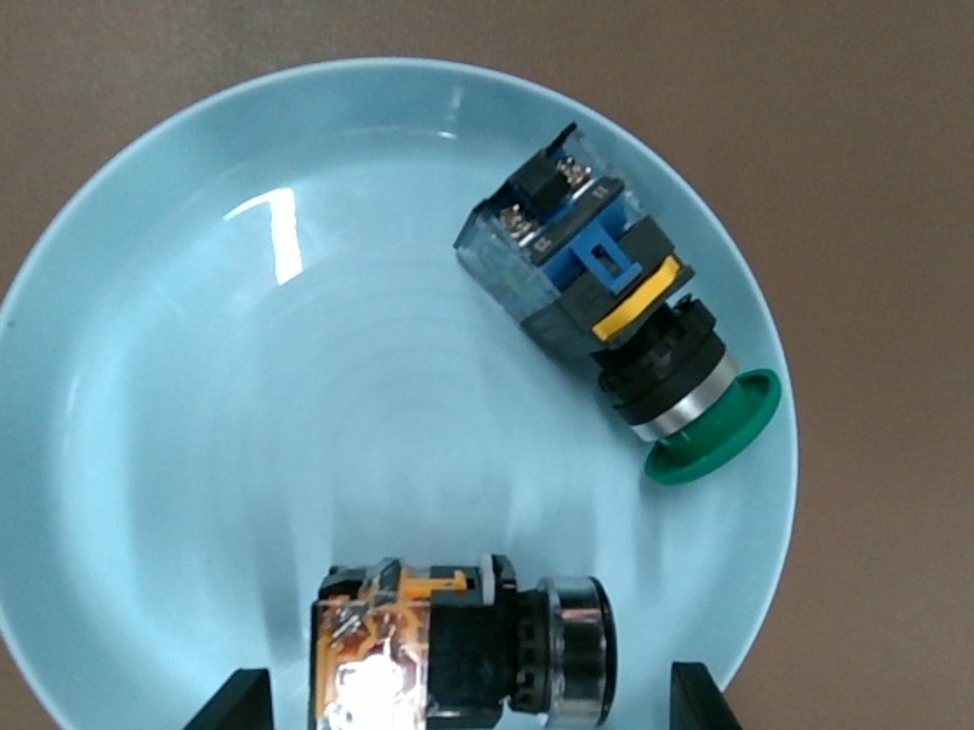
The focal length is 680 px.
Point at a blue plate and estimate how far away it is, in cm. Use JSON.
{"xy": [166, 453], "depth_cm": 15.8}
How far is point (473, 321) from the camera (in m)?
0.171
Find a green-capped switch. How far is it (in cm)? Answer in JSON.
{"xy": [626, 314], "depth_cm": 14.1}
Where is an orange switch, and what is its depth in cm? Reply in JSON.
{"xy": [462, 654], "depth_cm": 14.8}
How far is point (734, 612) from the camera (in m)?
0.175
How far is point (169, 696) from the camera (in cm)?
15.8
